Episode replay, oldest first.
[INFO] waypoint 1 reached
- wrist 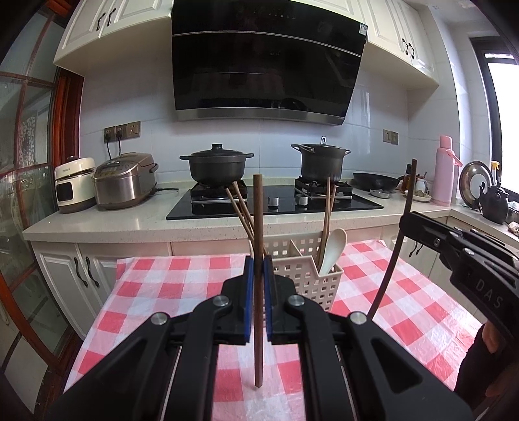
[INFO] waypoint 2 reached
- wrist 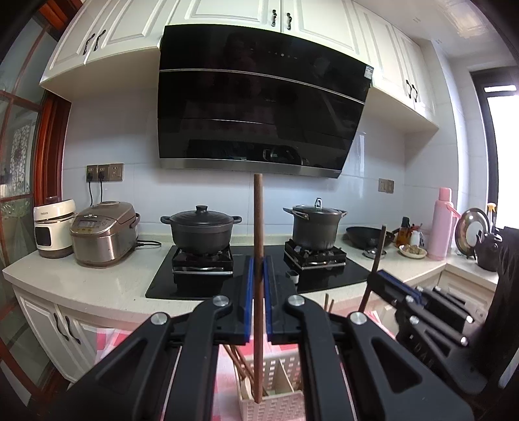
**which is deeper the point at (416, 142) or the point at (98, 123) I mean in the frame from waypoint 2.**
The point at (416, 142).

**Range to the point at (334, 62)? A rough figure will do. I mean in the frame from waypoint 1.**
72 cm.

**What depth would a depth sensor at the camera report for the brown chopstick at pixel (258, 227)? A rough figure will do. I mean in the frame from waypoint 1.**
12 cm.

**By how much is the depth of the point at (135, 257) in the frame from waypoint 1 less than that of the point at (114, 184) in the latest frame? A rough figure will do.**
33 cm.

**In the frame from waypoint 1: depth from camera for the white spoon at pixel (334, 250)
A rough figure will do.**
33 cm.

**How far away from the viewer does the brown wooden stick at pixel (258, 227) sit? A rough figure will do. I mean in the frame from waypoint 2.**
13 cm.

